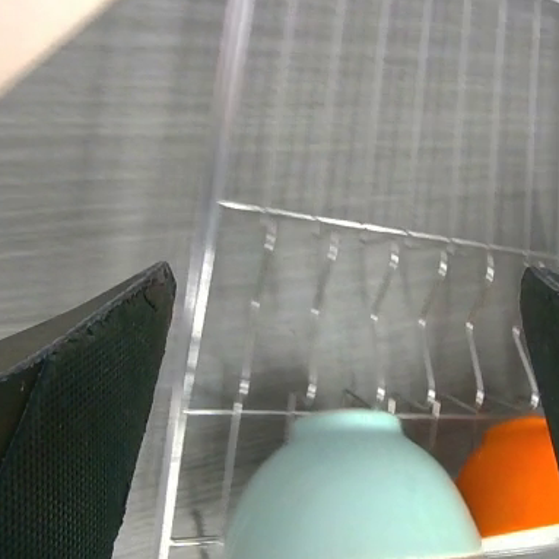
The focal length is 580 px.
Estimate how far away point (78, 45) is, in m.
0.304
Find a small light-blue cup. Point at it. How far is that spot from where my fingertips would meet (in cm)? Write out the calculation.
Where the fingertips would meet: pixel (353, 282), depth ≈ 14.9 cm
Small light-blue cup: pixel (351, 489), depth ≈ 23.0 cm
Forward = object depth − fingertip depth = 23.0 − 14.9 = 8.1 cm
Right of the fingertips ≈ -0.3 cm
Down from the fingertips ≈ 9.4 cm
Total distance = √(forward² + right² + down²) = √(8.1² + (-0.3)² + 9.4²) = 12.4 cm
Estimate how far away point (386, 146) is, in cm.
37.7
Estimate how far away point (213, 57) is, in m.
0.335
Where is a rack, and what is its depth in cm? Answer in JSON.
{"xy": [473, 85], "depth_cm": 41.3}
